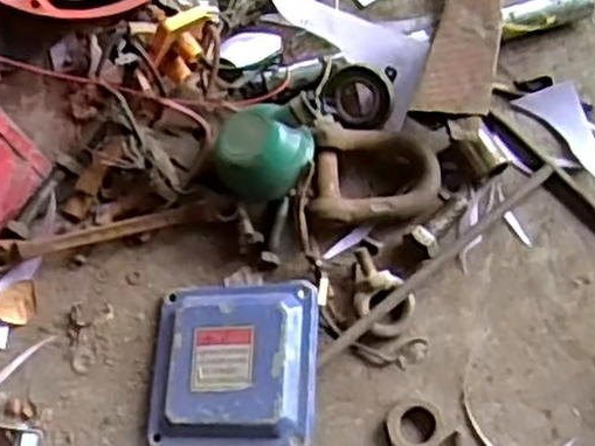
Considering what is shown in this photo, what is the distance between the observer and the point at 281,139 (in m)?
0.55

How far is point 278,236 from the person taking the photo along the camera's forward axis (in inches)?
23.08

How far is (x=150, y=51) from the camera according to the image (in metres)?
0.58

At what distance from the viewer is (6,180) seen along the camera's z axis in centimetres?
57.0

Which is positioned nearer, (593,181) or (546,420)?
(546,420)

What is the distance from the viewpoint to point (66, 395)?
1.858ft

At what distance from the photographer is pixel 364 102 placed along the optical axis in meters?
0.62

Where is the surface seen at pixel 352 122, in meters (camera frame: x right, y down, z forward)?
(0.040, -0.074, 0.610)

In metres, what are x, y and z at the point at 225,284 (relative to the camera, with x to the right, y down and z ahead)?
(-0.050, 0.043, 0.577)

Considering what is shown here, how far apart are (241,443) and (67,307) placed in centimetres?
16.3

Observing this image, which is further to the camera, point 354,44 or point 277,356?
point 354,44

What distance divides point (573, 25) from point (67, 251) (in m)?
0.42

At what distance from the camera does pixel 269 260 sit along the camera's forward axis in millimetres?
573

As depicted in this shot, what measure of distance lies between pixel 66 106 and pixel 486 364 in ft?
1.22

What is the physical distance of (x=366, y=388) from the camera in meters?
0.55

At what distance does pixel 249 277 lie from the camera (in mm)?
575

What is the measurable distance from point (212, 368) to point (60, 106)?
0.825 feet

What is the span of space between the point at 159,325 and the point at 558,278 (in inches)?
10.92

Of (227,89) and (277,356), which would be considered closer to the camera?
(277,356)

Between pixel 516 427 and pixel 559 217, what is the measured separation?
153 mm

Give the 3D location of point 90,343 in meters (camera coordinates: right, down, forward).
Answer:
(-0.143, 0.084, 0.575)
